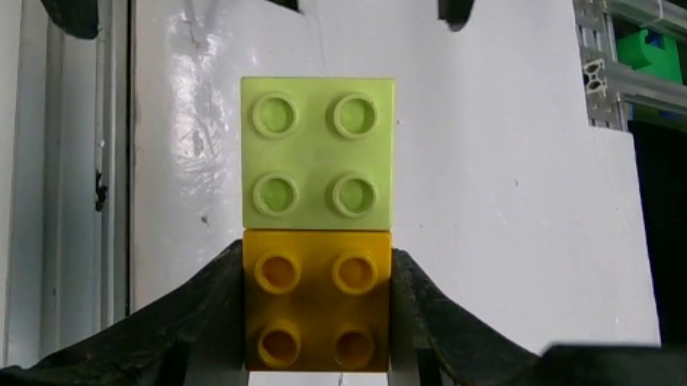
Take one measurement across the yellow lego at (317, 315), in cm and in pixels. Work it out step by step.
Physical size ≈ 3.1 cm
Edges: (317, 231), (317, 370)
Apparent size = 370 − 231 = 139 px
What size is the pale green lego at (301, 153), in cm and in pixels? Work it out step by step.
Physical size ≈ 3.1 cm
Edges: (242, 153), (393, 154)
Apparent size = √((393 − 242)² + (154 − 153)²) = 151 px
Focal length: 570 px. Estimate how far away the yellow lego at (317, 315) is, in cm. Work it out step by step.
Depth = focal length × physical size ÷ apparent size = 570 × 3.1 ÷ 139 = 12.7 cm
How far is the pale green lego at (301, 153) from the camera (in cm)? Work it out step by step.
Depth = focal length × physical size ÷ apparent size = 570 × 3.1 ÷ 151 = 11.7 cm
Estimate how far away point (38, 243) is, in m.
0.331
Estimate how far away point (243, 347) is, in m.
0.131
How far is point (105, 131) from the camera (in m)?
0.367
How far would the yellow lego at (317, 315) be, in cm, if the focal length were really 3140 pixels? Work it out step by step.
Depth = focal length × physical size ÷ apparent size = 3140 × 3.1 ÷ 139 = 70.0 cm
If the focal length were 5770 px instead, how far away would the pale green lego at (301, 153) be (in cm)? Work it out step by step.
Depth = focal length × physical size ÷ apparent size = 5770 × 3.1 ÷ 151 = 118.5 cm
